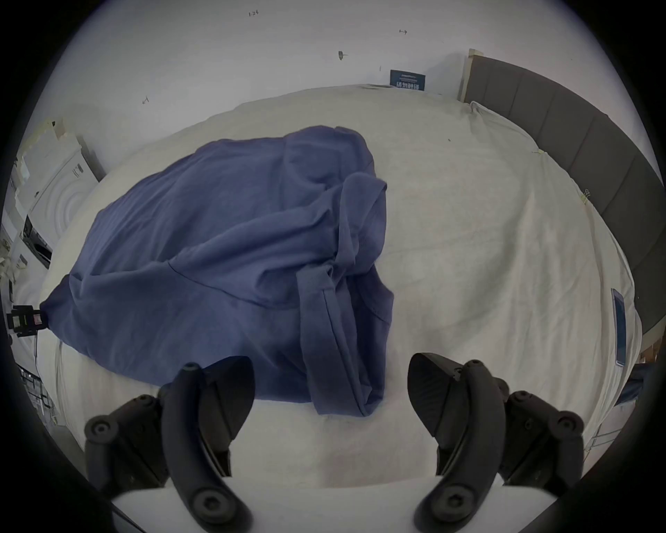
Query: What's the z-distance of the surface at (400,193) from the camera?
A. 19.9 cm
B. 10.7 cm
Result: A. 19.9 cm
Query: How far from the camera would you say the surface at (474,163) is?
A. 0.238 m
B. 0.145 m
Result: A. 0.238 m
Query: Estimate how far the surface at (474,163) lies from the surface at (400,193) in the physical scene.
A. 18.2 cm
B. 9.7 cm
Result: A. 18.2 cm
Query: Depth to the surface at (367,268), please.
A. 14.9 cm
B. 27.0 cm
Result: A. 14.9 cm
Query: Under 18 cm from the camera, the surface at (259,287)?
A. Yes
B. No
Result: A. Yes
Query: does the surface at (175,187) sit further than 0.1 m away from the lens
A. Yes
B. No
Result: A. Yes
